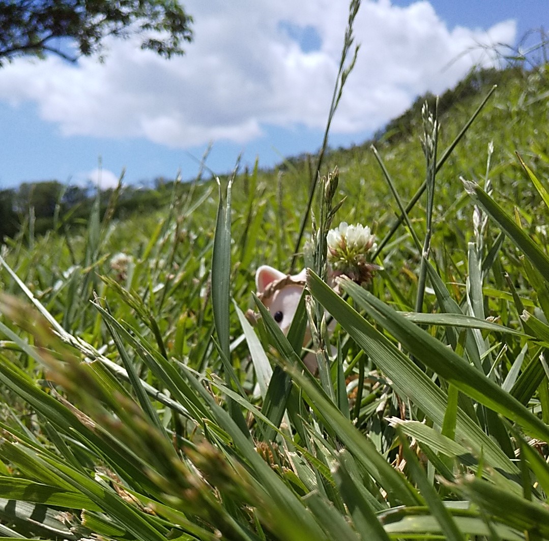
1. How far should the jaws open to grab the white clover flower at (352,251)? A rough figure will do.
Around 2 cm
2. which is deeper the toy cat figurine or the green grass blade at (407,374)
The toy cat figurine
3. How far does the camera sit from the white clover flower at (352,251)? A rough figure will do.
Around 23 cm
